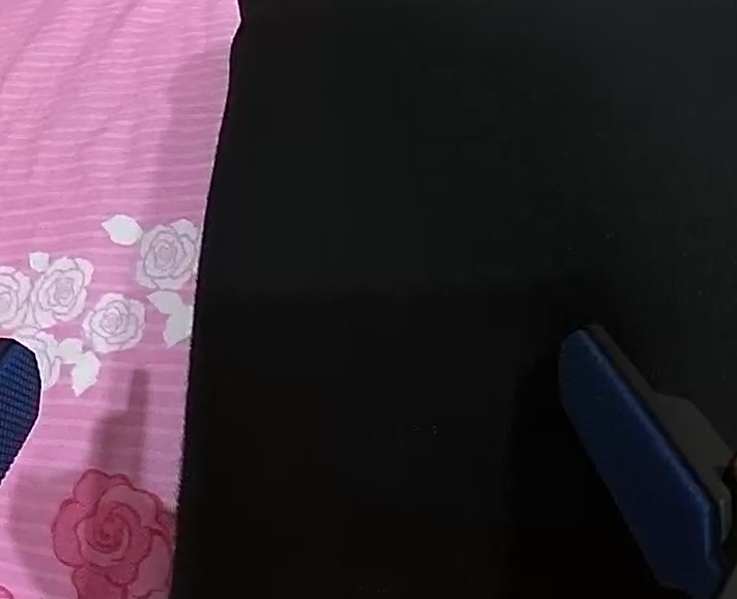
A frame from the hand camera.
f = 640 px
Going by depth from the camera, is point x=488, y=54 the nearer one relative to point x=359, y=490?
no

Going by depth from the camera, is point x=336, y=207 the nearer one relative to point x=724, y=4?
yes

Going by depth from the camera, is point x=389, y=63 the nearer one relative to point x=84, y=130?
yes

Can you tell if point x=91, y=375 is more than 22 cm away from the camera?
no

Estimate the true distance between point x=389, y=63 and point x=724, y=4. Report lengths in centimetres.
11.7 cm

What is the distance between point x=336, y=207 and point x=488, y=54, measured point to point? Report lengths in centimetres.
6.2 cm

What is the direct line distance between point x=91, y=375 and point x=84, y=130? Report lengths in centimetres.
10.6 cm

